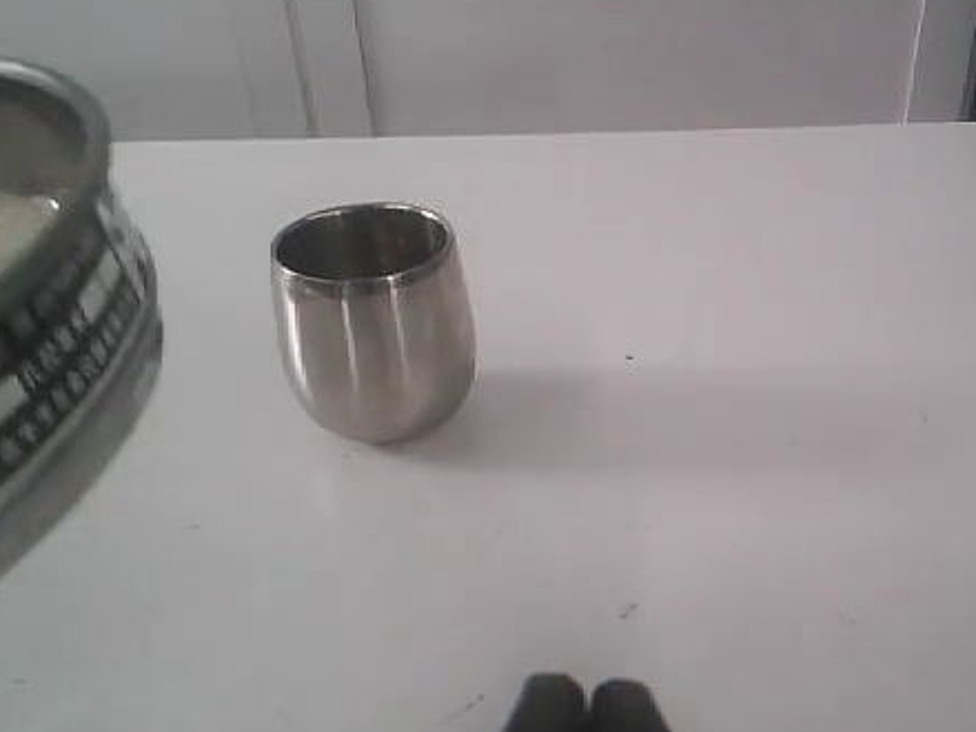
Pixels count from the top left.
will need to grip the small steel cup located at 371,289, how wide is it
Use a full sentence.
The span of the small steel cup located at 371,289 from edge to edge is 7.2 centimetres.
